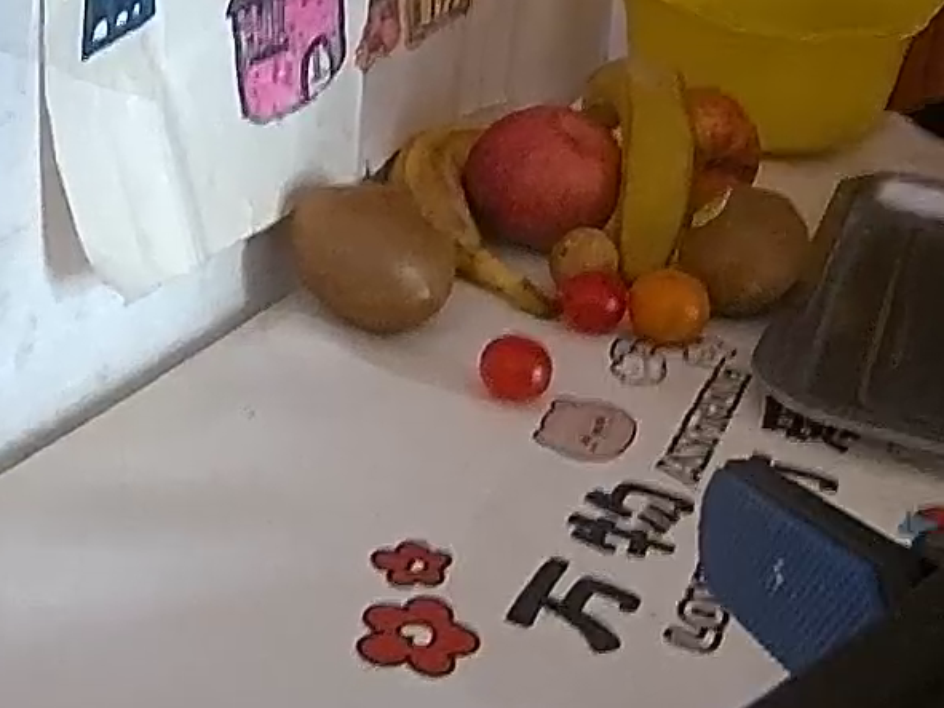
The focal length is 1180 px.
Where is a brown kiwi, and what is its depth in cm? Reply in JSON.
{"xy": [369, 253], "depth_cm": 43.0}
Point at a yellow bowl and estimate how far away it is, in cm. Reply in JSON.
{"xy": [804, 50], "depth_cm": 60.3}
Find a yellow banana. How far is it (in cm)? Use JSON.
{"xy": [432, 159], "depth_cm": 53.1}
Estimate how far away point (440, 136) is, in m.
0.551
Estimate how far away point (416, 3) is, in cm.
53.3
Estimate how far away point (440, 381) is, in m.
0.413
